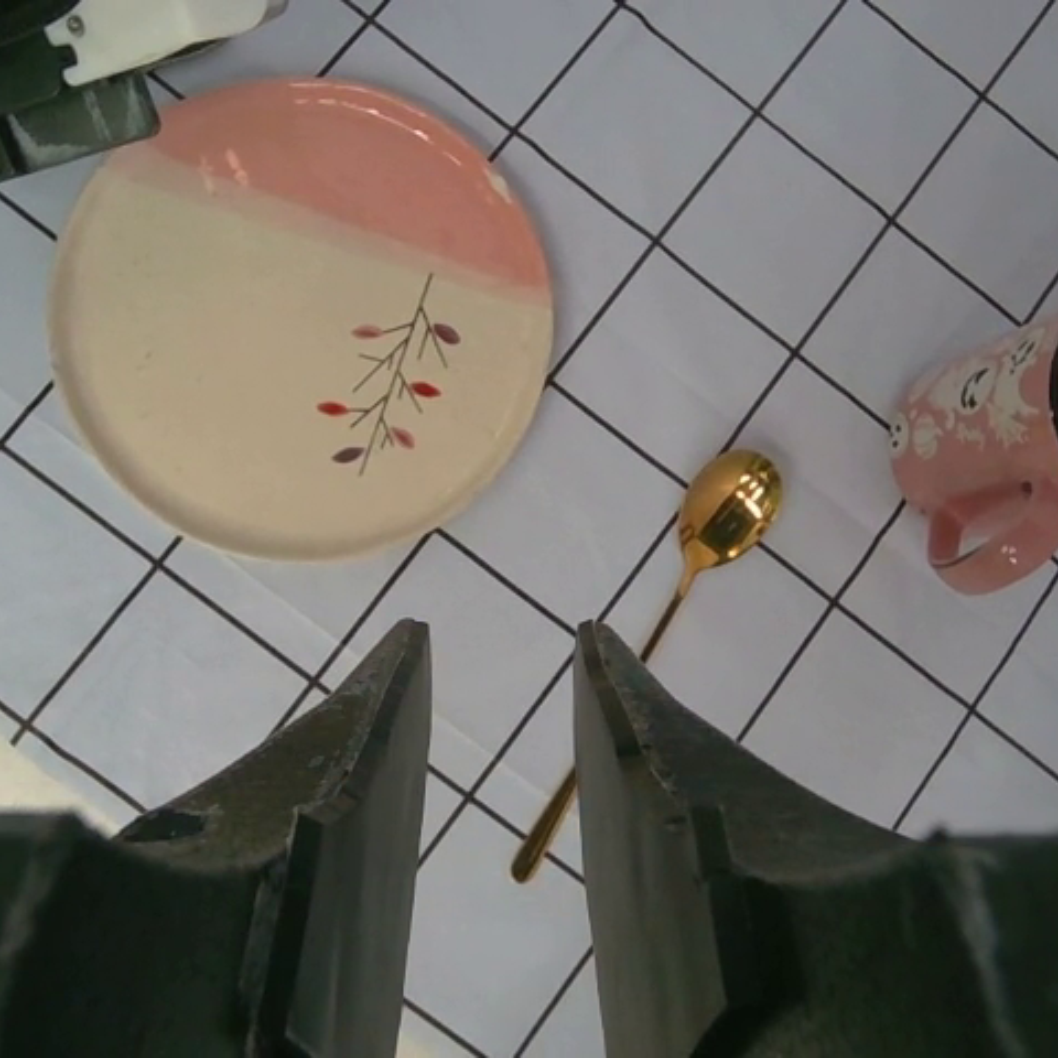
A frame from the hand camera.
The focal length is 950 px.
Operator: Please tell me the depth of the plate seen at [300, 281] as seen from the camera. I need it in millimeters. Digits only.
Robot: 407
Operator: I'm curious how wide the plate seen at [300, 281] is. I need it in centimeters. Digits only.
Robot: 20.9
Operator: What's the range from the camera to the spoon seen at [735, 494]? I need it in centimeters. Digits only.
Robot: 40.5
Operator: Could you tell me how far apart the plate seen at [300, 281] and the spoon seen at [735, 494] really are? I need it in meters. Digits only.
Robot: 0.207
